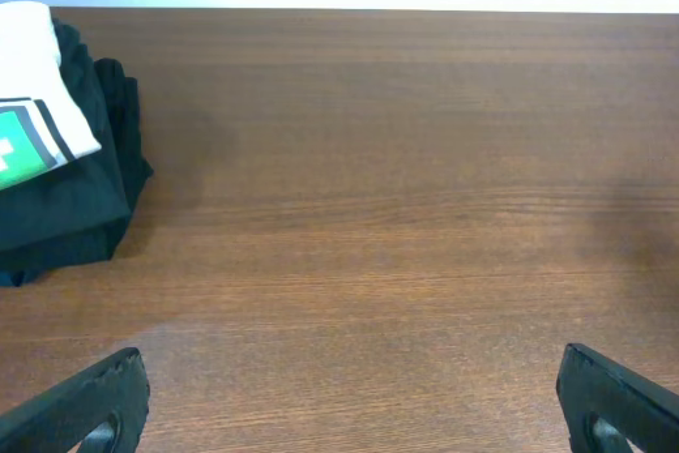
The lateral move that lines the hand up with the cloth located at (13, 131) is 9.2 inches left.
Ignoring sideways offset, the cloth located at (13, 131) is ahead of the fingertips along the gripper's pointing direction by 8.3 inches.
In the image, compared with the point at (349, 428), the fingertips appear higher.
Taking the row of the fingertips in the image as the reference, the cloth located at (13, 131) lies above it.
